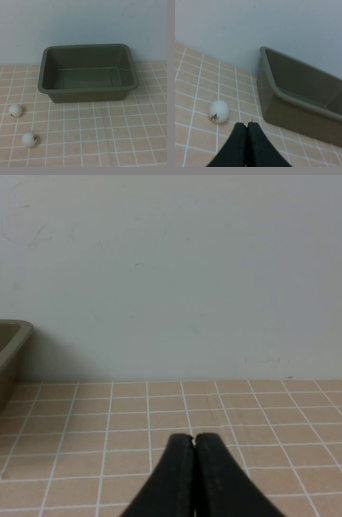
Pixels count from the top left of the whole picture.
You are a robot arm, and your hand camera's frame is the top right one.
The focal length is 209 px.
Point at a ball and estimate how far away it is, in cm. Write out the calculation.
Position in the image: (219, 111)
Edge pixels: (217, 123), (220, 100)
Size in pixels = sqrt((220 - 217)^2 + (123 - 100)^2) = 23 px
Actual size ≈ 4.1 cm
Distance from the camera = focal length * actual size / size in pixels = 209 * 4.1 / 23 = 37.3 cm
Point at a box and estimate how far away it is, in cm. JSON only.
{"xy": [316, 109], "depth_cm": 40.1}
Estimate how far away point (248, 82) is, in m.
0.57
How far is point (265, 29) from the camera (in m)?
0.56
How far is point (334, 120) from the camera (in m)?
0.43
